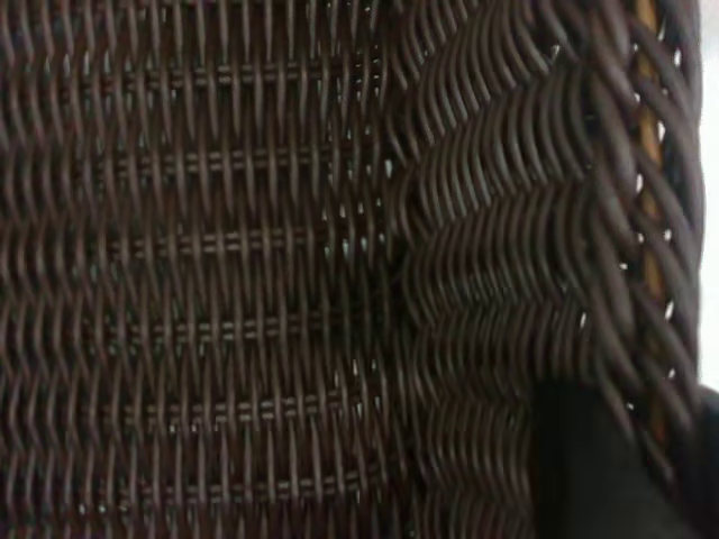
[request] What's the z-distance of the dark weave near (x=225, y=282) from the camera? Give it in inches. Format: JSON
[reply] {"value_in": 8.4}
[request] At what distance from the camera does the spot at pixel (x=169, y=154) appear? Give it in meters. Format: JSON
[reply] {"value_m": 0.213}
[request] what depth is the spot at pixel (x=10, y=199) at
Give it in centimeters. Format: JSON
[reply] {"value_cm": 21.2}
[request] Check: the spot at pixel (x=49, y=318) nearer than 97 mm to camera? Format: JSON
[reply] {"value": false}
